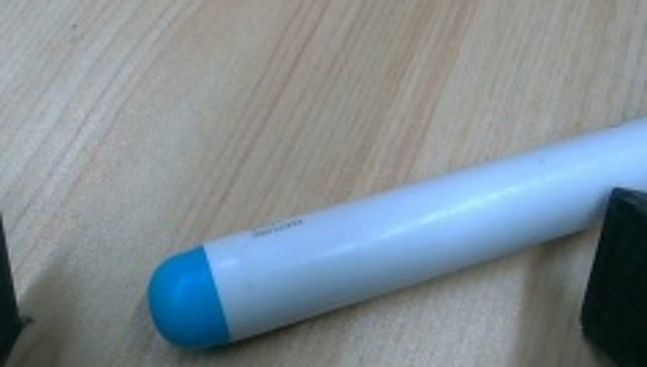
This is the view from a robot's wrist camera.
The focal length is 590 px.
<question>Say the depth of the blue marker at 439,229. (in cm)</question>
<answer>That's 8.9cm.</answer>
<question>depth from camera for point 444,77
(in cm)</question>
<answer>Around 11.9cm.</answer>
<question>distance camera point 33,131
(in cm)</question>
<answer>10.4cm or so.</answer>
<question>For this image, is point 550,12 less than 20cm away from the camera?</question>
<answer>yes</answer>
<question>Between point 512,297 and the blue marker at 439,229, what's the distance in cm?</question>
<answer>Just about 2.2cm.</answer>
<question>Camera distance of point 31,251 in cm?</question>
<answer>Close to 9.4cm.</answer>
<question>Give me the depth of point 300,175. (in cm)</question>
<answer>Estimated at 10.6cm.</answer>
